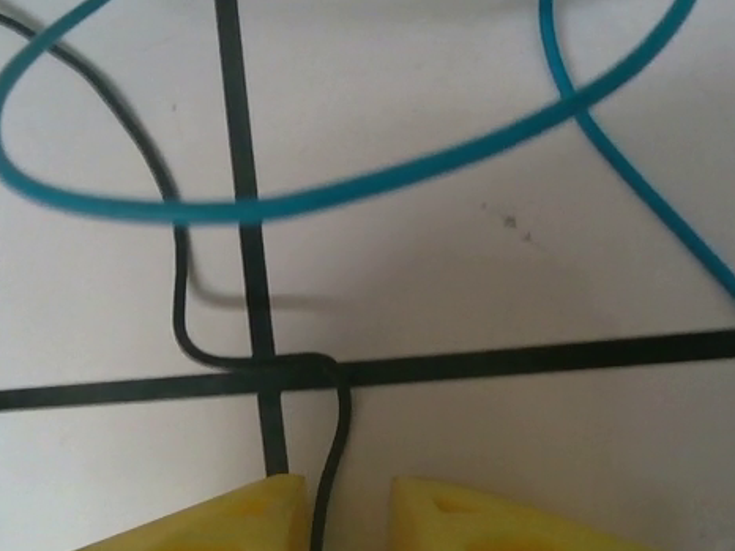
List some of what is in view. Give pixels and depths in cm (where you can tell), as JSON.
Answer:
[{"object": "blue cable", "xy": [357, 190]}, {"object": "black cable", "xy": [179, 284]}, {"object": "white tiled table", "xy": [499, 78], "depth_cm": 8.9}]

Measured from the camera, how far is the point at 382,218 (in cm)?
9.3

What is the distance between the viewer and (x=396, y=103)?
9.2 cm

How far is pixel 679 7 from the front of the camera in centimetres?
8.4

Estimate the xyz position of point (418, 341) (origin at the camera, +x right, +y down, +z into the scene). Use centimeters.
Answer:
(0.7, 1.0, 9.2)

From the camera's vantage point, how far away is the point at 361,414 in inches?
3.70

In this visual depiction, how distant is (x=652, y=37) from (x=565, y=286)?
35mm

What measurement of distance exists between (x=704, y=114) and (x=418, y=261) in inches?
1.66

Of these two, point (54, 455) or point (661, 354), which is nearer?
point (661, 354)

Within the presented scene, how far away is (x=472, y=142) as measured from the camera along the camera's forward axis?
90 mm

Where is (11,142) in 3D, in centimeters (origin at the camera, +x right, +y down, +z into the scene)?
(-6.4, -2.4, 10.8)

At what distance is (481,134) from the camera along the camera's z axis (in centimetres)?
9.0

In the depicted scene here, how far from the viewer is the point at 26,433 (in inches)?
4.24

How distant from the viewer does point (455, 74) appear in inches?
3.56

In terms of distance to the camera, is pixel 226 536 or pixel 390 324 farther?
pixel 390 324

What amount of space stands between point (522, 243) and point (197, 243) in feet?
0.17
